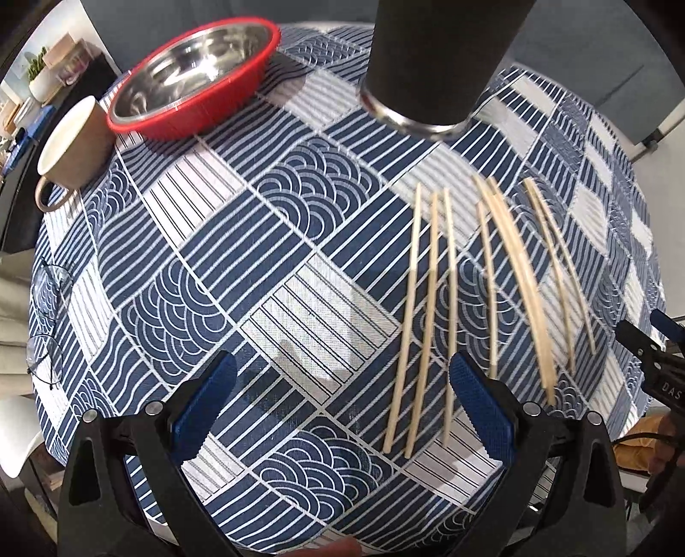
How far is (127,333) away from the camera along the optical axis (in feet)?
0.504

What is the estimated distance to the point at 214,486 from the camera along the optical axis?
135mm

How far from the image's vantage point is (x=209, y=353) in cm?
15.7

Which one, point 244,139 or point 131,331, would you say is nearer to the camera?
point 131,331

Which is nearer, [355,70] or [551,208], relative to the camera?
[551,208]

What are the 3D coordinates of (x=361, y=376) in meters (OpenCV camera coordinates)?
(0.013, 0.062, 0.161)

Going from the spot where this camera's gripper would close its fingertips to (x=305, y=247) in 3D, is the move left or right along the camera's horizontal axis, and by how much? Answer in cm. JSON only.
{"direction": "left", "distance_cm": 2.3}

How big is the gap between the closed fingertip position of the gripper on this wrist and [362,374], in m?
0.043

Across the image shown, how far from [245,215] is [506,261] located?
0.204 meters

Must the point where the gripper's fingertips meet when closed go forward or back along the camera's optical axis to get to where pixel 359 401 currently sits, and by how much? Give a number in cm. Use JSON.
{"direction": "forward", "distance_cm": 2.6}

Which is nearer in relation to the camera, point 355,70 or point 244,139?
point 244,139

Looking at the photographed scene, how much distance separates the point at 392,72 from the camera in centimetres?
15.4

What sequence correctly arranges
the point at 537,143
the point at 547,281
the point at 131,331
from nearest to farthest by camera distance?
the point at 131,331 → the point at 547,281 → the point at 537,143

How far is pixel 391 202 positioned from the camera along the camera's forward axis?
18.5 cm

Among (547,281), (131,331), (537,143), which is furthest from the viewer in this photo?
(537,143)

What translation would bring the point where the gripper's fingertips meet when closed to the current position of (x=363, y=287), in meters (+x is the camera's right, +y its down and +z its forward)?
(0.015, -0.030, 0.041)

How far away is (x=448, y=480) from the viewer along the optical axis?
0.476 feet

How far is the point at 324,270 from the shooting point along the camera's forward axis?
6.81 inches

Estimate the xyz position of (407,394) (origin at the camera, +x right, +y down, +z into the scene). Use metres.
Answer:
(0.044, 0.076, 0.159)

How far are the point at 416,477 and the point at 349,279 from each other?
155mm

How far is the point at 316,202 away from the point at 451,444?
0.201 m

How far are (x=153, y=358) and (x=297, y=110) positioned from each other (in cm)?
23.7

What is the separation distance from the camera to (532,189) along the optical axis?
198 millimetres

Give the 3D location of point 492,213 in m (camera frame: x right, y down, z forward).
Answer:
(0.124, -0.054, 0.187)

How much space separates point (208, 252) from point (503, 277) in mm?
223

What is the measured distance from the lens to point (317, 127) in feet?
0.646

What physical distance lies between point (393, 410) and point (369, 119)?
9.12 inches
